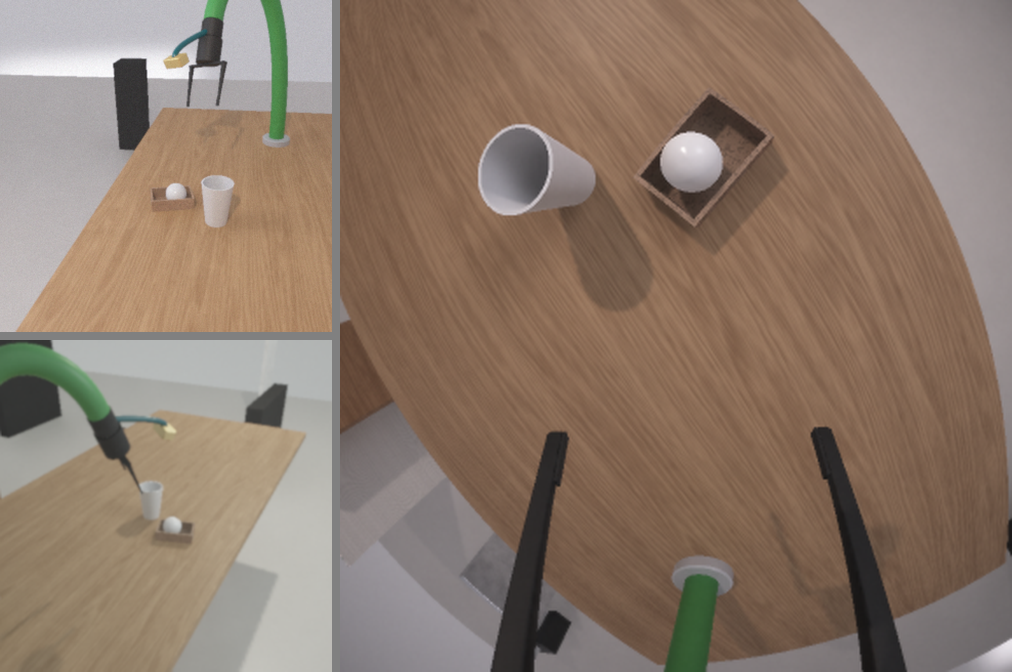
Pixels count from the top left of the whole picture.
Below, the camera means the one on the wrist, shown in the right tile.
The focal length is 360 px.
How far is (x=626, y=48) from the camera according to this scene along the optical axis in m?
0.267

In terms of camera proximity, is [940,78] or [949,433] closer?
[949,433]

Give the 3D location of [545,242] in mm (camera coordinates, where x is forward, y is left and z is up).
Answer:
(343, 134, 97)

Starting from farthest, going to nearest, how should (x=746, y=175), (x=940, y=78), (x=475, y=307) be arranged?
(x=940, y=78), (x=475, y=307), (x=746, y=175)

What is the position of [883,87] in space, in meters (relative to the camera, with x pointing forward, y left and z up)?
(0.756, -0.628, 0.744)

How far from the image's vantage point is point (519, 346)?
1.268ft

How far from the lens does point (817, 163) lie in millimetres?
274

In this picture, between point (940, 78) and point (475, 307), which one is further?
point (940, 78)

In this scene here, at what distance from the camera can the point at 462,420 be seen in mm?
446

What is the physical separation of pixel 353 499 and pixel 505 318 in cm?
165.4

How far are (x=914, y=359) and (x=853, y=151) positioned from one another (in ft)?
0.691

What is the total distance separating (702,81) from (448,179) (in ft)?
1.030

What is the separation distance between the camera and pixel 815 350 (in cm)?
32.5

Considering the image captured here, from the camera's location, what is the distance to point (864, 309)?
0.304 meters

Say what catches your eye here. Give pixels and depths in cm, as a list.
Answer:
- ball [690,161]: 24.6 cm
- tray [729,142]: 28.0 cm
- cup [526,172]: 27.9 cm

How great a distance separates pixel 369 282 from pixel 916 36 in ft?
5.115

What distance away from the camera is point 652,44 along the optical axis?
10.34 inches

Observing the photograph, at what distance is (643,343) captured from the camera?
35.5cm
